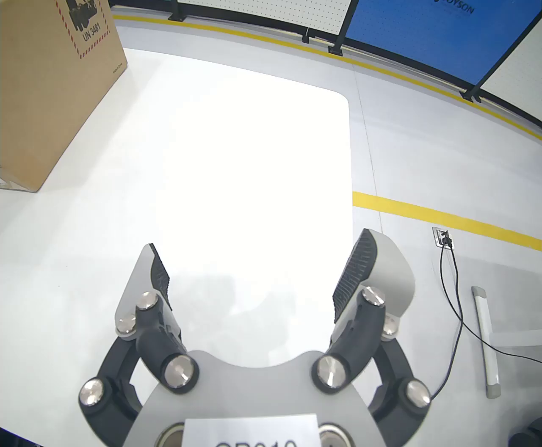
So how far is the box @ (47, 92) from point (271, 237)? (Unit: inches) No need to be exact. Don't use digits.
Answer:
Thirteen inches
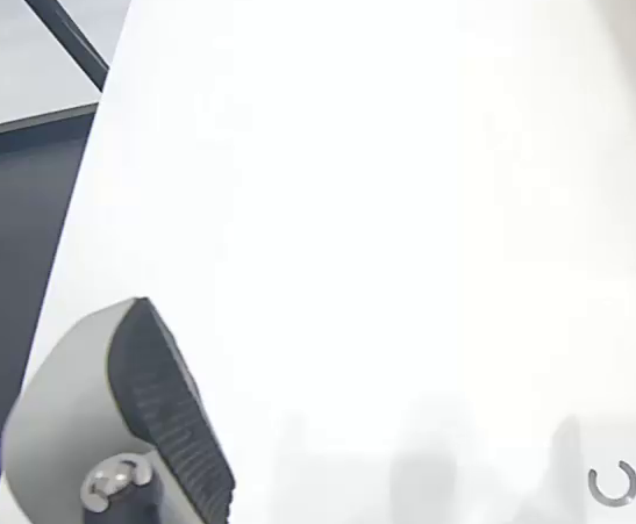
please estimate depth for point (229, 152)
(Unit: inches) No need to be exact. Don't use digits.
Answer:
Thirteen inches
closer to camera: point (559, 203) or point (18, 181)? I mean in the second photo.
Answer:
Point (559, 203)
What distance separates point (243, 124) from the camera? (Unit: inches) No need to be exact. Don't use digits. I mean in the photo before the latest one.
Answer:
Thirteen inches
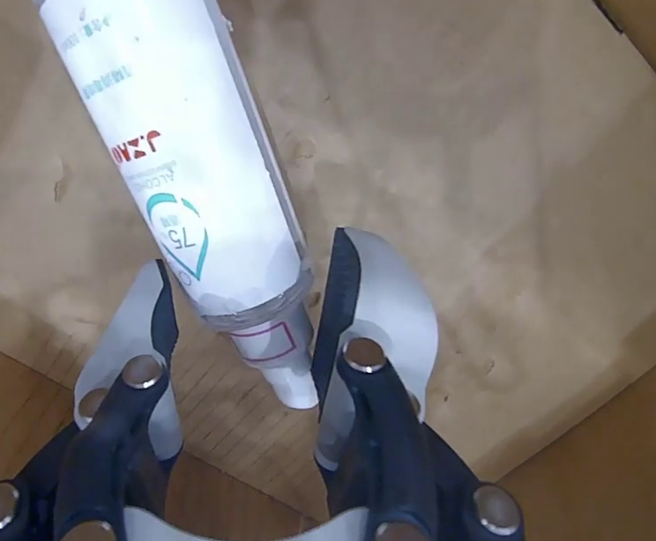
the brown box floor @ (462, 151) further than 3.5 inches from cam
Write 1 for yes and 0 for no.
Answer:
1
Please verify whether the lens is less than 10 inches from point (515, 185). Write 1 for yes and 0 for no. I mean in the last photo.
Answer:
1
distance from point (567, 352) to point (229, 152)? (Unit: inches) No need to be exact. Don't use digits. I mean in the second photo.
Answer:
Nine inches
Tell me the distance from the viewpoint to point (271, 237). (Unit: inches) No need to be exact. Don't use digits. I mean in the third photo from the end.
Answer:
Ten inches
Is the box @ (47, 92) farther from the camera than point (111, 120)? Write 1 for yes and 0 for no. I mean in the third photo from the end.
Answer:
0
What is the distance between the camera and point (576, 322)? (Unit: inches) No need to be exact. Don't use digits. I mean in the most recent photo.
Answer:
Seven inches
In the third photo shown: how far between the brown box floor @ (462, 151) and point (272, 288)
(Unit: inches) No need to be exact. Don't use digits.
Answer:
Three inches
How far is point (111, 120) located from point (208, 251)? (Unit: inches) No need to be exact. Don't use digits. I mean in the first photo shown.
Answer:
Eleven inches
